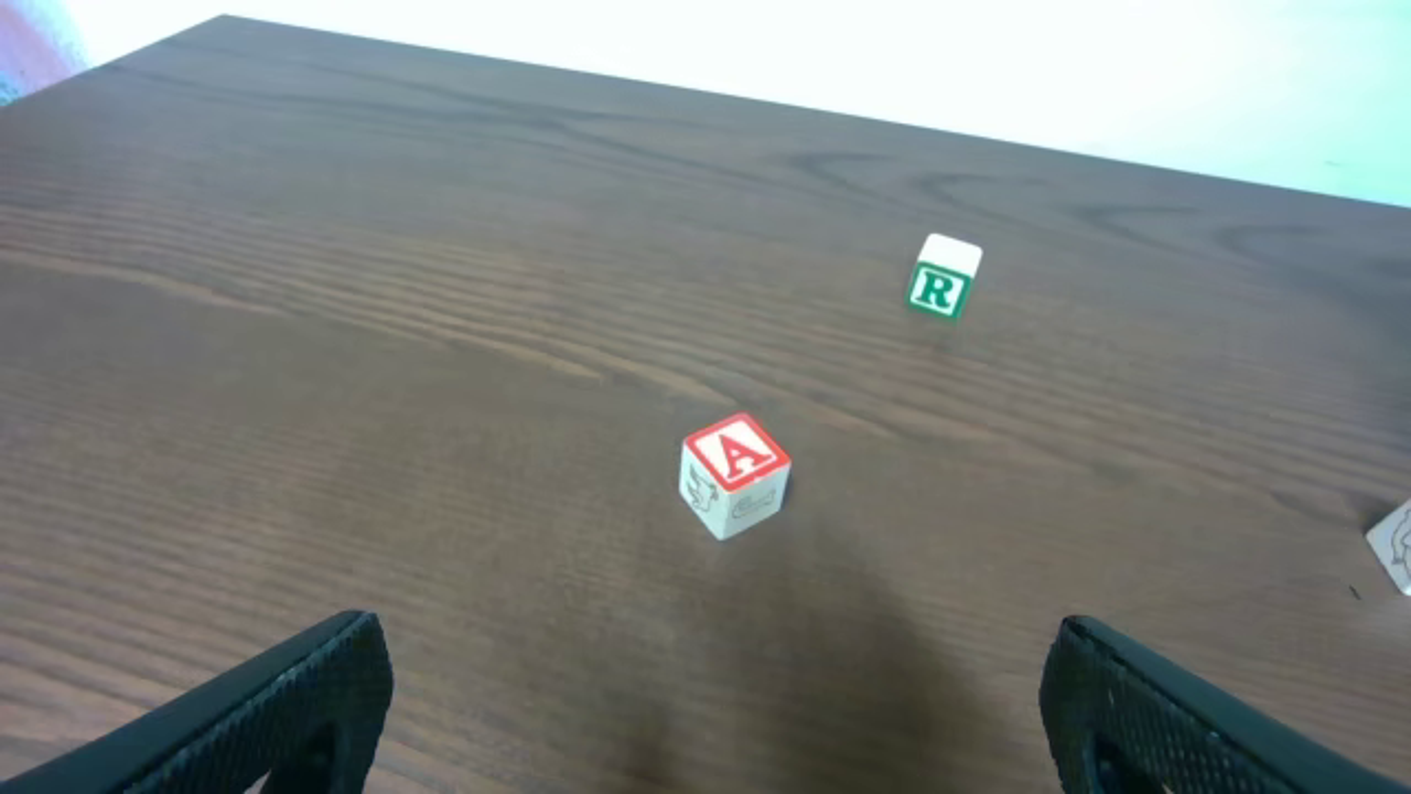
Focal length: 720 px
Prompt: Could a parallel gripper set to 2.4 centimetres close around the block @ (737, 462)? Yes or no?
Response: No.

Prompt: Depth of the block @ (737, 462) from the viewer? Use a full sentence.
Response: The scene depth at the block @ (737, 462) is 26.2 centimetres.

